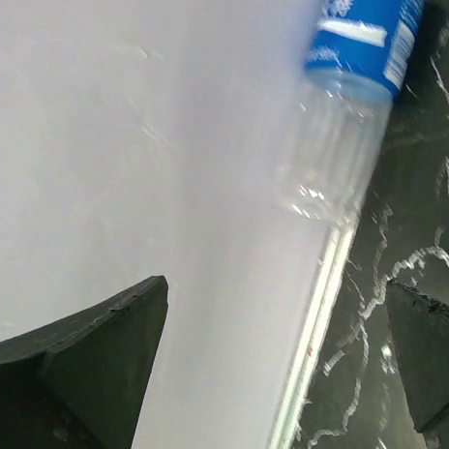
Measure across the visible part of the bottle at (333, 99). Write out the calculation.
Actual size ≈ 6.6 cm
Opposite edges: (301, 90), (388, 116)
Size in pixels = √((388 - 301)² + (116 - 90)²) = 91 px
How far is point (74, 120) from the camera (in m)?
0.17
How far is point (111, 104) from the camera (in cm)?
17.9
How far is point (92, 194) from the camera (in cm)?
18.7
